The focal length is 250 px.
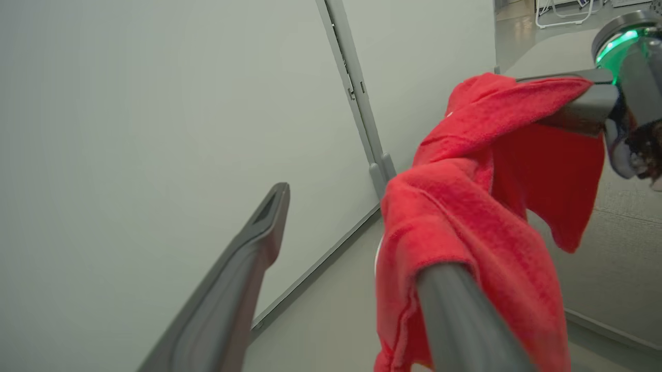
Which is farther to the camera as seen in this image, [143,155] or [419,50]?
[419,50]

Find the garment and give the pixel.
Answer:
(465, 216)

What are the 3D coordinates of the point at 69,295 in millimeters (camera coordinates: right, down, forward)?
(-533, 202, 470)

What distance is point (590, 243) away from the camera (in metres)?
0.37

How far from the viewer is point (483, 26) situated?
44.25 inches

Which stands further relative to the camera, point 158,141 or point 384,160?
point 384,160

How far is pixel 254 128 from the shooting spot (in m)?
0.62

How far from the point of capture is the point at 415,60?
907 millimetres

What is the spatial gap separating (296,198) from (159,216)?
34.6cm

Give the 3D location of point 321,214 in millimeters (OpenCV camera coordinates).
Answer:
(-34, 61, 826)

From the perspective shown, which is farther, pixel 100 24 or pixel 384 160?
pixel 384 160

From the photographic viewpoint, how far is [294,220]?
2.503ft

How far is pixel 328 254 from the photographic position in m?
0.90

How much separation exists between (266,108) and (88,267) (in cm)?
51.5

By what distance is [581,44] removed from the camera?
79.0 cm

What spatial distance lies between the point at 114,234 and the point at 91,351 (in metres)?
0.28

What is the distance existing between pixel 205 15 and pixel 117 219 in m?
0.46

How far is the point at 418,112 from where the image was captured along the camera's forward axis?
99.7 cm
